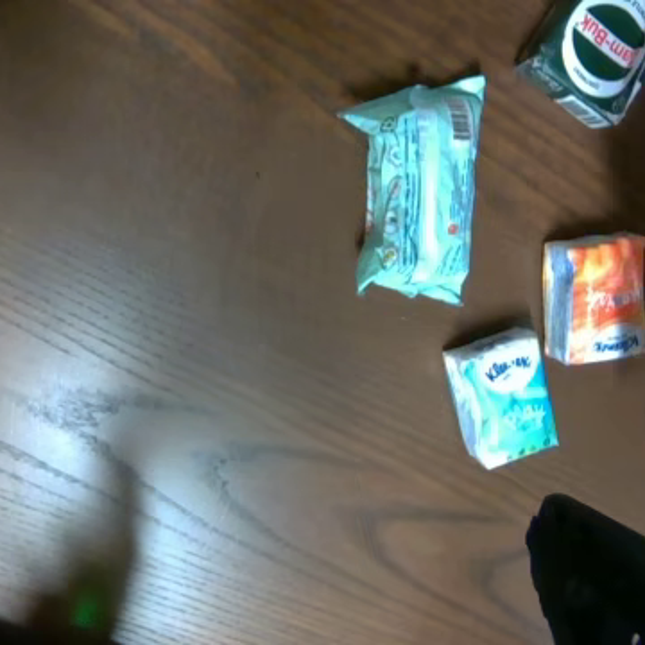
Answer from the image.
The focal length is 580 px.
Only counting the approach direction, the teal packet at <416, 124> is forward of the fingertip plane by 25 cm.
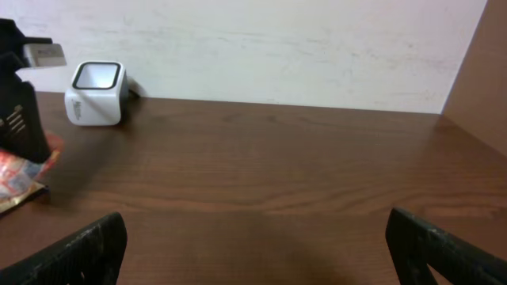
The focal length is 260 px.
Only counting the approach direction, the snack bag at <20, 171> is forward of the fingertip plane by 16 cm.
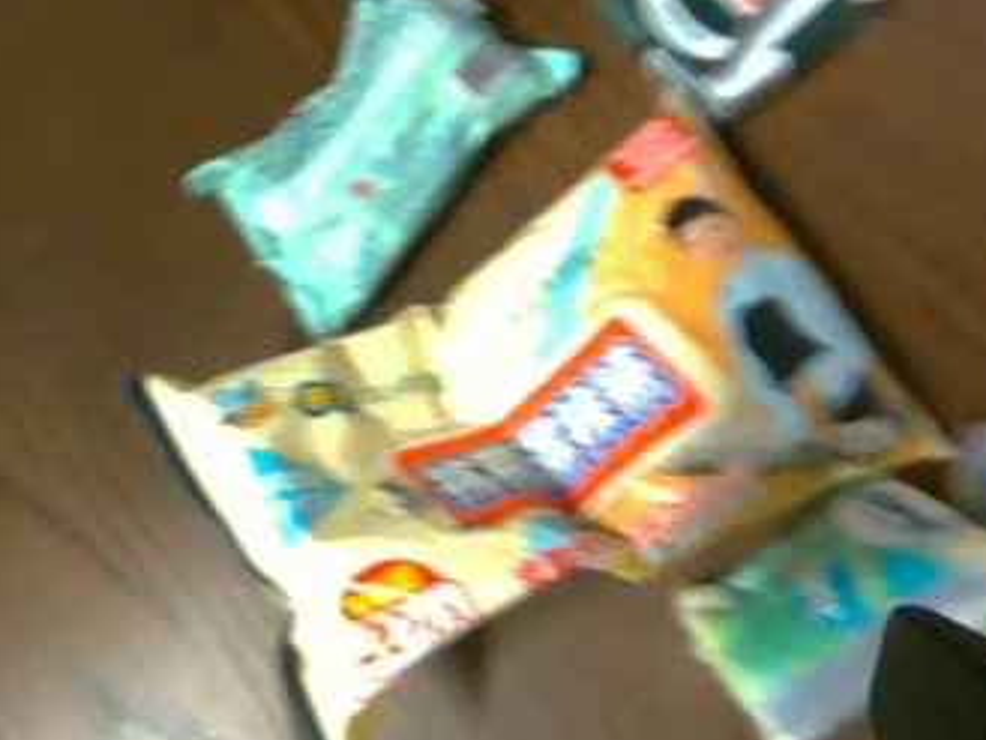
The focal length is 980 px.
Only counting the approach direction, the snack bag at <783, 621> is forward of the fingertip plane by 12 cm.
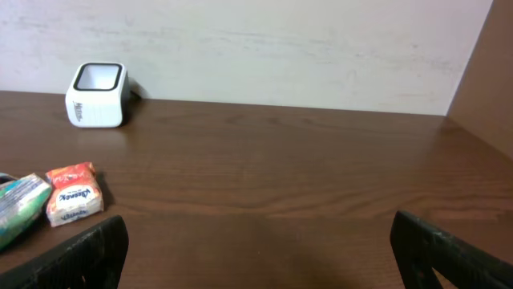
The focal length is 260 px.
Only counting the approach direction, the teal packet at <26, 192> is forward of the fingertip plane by 14 cm.
